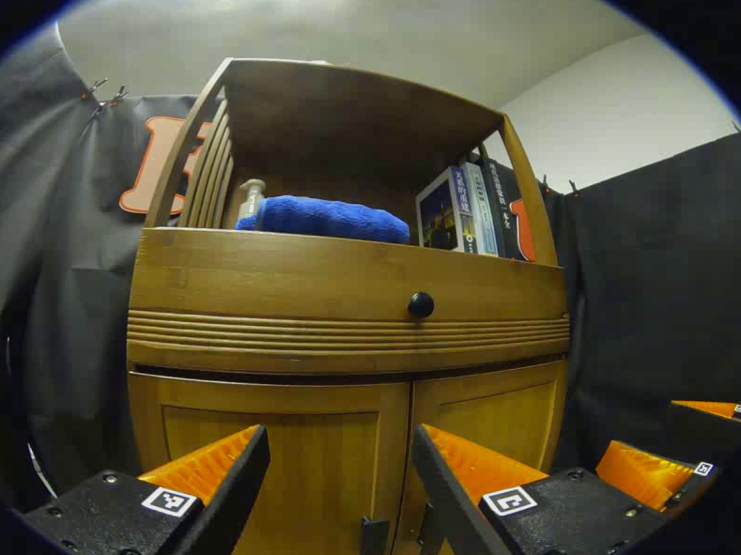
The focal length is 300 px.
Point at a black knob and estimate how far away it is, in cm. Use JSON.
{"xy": [420, 304], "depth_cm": 26.1}
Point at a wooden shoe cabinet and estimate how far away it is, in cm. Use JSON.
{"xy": [343, 279], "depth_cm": 25.9}
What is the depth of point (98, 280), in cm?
46.0
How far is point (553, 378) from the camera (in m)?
0.314
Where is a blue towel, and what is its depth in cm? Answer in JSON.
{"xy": [329, 219], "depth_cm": 29.8}
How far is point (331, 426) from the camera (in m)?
0.244
